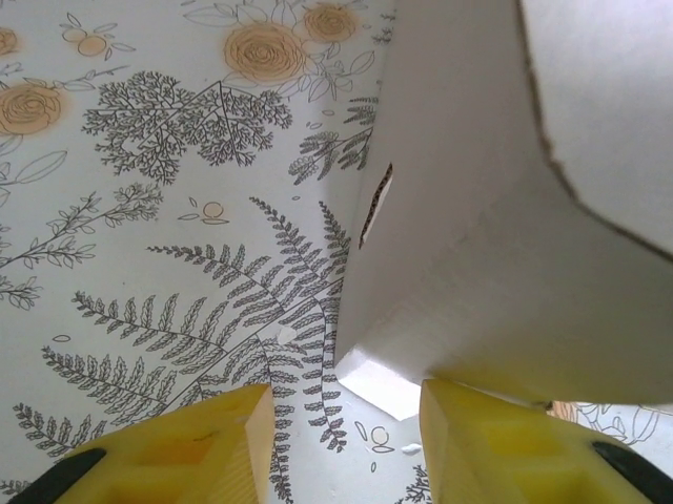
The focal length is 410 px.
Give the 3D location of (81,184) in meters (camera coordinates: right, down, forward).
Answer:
(-0.101, -0.027, 0.158)

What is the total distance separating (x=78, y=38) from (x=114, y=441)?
0.637 feet

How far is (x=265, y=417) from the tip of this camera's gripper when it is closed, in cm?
1.9

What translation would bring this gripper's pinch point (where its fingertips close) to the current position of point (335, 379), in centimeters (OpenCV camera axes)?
(-0.3, 1.1, 5.1)

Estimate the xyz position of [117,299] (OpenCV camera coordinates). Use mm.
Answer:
(-79, 17, 144)

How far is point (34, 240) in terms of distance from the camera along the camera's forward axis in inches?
5.78

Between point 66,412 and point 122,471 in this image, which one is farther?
point 66,412

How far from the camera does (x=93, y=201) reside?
0.513 feet

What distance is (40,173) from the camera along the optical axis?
157 millimetres

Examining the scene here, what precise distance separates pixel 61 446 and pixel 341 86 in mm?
181

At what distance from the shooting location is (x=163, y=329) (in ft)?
0.47

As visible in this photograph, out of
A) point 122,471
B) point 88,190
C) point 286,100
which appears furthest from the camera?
point 286,100

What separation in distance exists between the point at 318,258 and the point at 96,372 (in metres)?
0.09

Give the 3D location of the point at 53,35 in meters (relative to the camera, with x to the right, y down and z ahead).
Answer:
(-0.130, -0.099, 0.184)

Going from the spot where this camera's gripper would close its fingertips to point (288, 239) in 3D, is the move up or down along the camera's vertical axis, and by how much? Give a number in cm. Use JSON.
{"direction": "up", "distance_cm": 3.9}

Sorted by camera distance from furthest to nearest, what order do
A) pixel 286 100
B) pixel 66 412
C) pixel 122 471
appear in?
pixel 286 100 → pixel 66 412 → pixel 122 471

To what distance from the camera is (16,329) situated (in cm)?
13.5

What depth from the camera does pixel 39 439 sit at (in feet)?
0.41

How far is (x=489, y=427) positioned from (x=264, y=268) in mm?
105

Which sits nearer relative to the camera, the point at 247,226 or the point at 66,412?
the point at 66,412

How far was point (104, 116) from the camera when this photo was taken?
0.17 metres

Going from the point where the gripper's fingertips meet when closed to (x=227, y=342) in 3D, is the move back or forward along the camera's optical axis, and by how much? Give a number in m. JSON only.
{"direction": "forward", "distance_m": 0.050}

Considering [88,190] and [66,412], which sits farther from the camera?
[88,190]

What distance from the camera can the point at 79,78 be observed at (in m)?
0.18

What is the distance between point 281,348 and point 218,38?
6.07 inches

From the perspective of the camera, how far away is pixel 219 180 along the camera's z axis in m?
0.17

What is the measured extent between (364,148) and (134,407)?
136 millimetres
